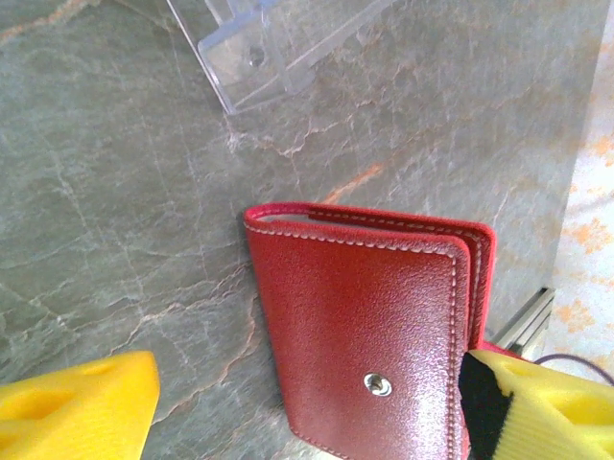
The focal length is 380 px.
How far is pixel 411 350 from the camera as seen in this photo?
0.11 meters

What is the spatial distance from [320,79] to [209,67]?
0.05 m

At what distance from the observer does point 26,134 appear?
0.275 ft

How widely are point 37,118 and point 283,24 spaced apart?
8.3 centimetres

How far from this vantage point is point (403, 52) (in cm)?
18.2

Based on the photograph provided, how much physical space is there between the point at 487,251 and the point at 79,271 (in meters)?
0.11

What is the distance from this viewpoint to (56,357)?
0.321 ft

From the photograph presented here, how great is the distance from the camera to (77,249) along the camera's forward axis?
9.6 cm

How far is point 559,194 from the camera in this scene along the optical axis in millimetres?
522

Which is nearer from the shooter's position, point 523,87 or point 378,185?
point 378,185

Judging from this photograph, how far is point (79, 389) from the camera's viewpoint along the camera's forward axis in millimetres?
72

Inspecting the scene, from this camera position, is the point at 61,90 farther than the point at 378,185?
No

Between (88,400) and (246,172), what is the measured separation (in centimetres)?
8.2

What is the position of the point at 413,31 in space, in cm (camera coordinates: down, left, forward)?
(-9.9, -5.5, 18.5)

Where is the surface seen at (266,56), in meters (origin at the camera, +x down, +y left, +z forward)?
(-0.059, 0.012, 0.126)

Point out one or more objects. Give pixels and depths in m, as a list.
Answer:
- snap (378, 383): 0.125 m

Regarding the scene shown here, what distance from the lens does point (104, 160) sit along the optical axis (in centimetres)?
9.7

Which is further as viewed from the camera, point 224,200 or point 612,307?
point 612,307
